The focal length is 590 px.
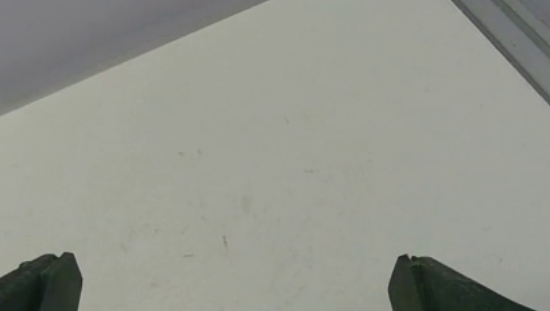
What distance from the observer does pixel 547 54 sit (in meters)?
0.500

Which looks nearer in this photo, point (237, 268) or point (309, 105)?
point (237, 268)

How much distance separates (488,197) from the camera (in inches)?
15.83

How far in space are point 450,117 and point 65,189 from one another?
33.4 centimetres

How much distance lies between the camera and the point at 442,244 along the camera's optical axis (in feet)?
1.269

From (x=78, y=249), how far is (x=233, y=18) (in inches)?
11.61

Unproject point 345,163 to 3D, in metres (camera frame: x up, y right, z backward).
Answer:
(-0.007, 0.054, -0.454)

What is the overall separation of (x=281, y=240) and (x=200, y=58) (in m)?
0.247

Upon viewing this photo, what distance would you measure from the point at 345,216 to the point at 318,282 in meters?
0.056

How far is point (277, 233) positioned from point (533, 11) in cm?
33.9

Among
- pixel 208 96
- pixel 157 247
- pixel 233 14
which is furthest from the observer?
pixel 233 14

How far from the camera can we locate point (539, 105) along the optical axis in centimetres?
44.3

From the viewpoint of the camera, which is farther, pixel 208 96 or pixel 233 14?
pixel 233 14

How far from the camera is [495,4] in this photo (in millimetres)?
558

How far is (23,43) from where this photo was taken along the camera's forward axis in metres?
0.635

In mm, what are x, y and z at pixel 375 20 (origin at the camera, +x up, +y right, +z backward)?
(125, 93, -560)

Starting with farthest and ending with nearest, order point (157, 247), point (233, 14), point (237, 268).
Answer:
point (233, 14)
point (157, 247)
point (237, 268)

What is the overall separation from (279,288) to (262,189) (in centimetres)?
9.1

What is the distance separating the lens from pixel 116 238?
463mm

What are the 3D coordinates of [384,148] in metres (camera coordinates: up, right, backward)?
(0.004, 0.083, -0.453)

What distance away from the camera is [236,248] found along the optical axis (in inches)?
16.82

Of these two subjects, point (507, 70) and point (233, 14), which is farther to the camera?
point (233, 14)

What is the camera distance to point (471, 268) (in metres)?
0.371
